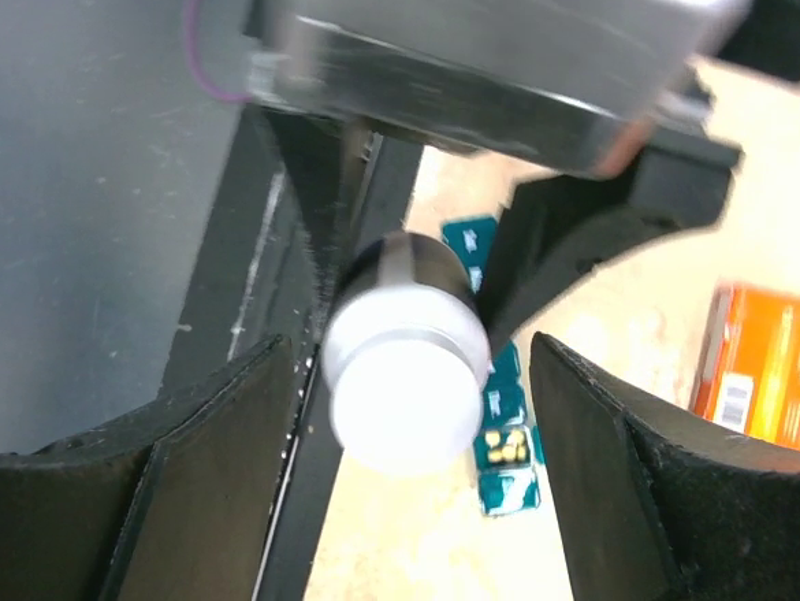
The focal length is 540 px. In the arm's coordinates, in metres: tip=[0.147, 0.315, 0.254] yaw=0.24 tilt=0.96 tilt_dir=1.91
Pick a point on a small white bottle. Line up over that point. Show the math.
Small white bottle: pixel (406, 348)
Going straight down, the gripper lands at: (410, 345)
Error right in the image ~ 0.002 m
Error up in the image ~ 0.000 m
Image right, in the arm's axes = (cos(yaw), sin(yaw)) = (cos(0.24), sin(0.24)) = (0.971, 0.238)
Image up, in the arm's axes = (-sin(yaw), cos(yaw)) = (-0.238, 0.971)
Move = error right * image right + error up * image up = 0.002 * (0.971, 0.238) + 0.000 * (-0.238, 0.971) = (0.002, 0.000) m
Goal = tip + move = (0.147, 0.315) + (0.002, 0.000) = (0.149, 0.315) m
Distance to move = sqrt(0.002**2 + 0.000**2) = 0.002 m
Lined up before the move (within 0.02 m)? 0.002 < 0.02, so yes
